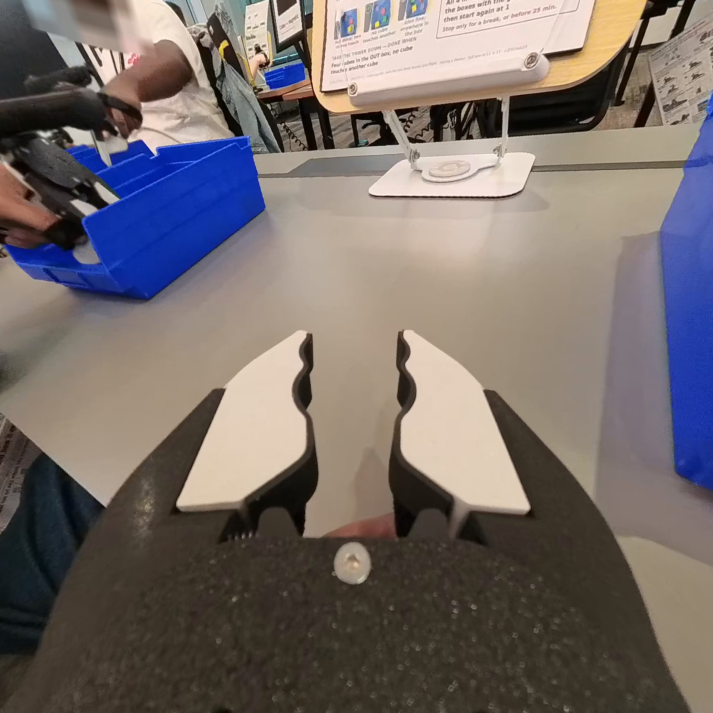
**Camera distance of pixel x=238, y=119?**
1187 millimetres

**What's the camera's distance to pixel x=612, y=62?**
1229 millimetres

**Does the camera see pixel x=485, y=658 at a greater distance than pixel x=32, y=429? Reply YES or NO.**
NO

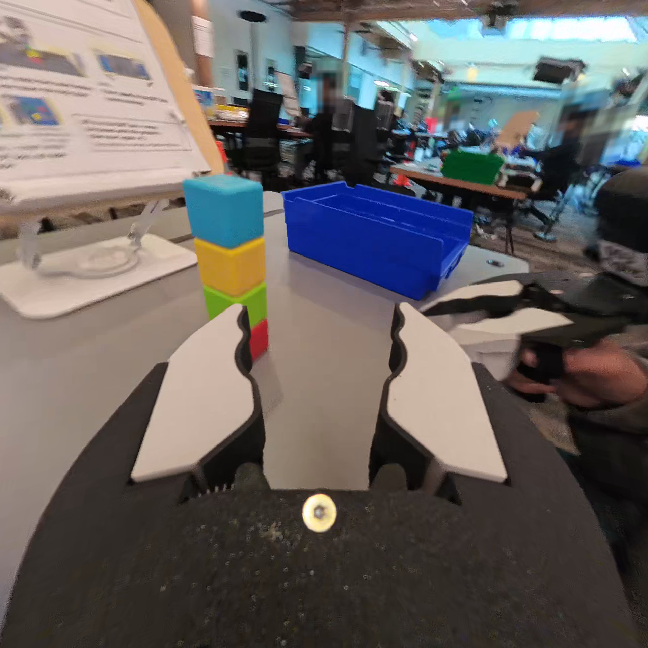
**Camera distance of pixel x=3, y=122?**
238 millimetres

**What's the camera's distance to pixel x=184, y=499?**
56 millimetres

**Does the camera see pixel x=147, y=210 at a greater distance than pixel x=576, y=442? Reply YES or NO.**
YES

